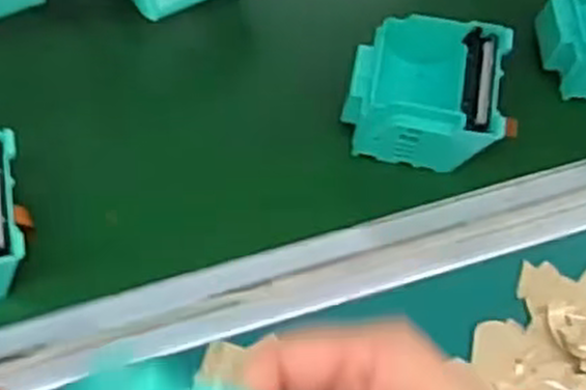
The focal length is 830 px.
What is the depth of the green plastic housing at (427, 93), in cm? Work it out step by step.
Edge pixels: (341, 119), (508, 119)
True size ≈ 9.1 cm
Apparent size = 508 − 341 = 167 px
Depth = focal length × true size ÷ apparent size = 830 × 9.1 ÷ 167 = 45.2 cm
